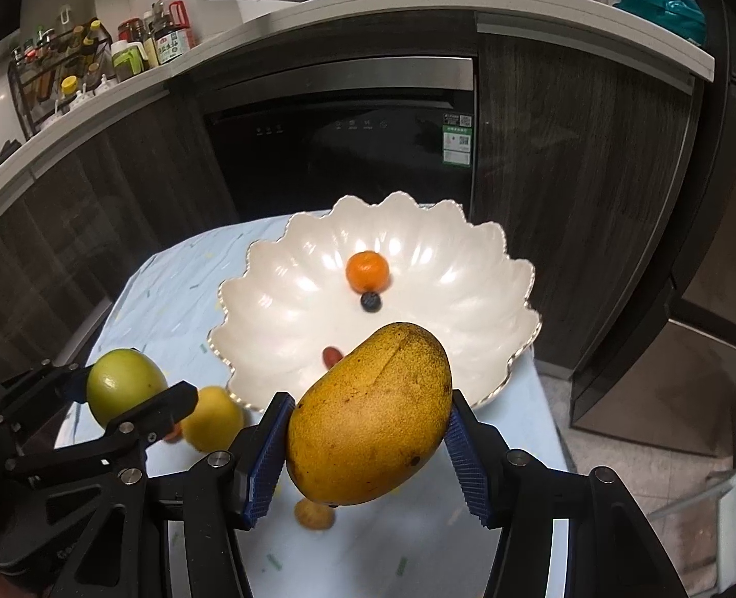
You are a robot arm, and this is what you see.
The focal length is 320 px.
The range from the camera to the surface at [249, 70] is 448 mm.
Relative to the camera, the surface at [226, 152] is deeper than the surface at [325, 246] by 268 mm.
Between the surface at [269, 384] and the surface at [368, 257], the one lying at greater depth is the surface at [368, 257].
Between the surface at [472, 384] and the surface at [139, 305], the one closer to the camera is the surface at [472, 384].
